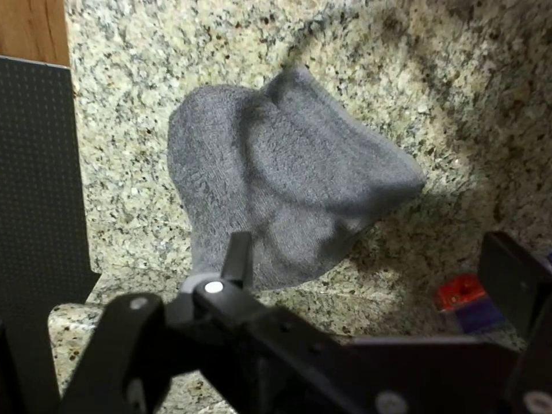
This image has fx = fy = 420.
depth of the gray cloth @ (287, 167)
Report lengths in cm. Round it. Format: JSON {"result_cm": 39}
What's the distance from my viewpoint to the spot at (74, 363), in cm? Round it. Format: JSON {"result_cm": 51}
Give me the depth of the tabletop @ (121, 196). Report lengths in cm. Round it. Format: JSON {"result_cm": 53}
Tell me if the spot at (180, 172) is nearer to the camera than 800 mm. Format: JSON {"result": true}
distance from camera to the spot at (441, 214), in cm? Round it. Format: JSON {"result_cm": 52}
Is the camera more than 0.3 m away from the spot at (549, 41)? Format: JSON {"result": true}
